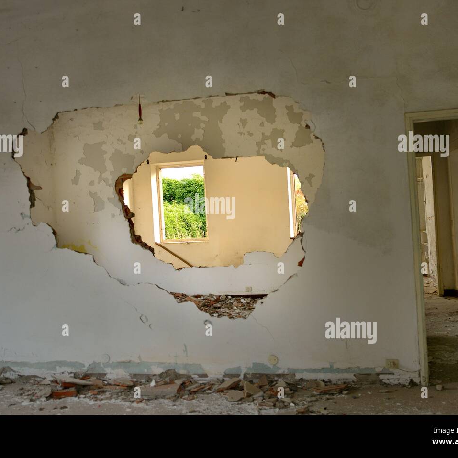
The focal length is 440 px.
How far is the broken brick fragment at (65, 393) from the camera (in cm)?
363.5
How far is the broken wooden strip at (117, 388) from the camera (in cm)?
372.3
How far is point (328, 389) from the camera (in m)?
3.40
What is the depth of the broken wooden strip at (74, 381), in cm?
380.7
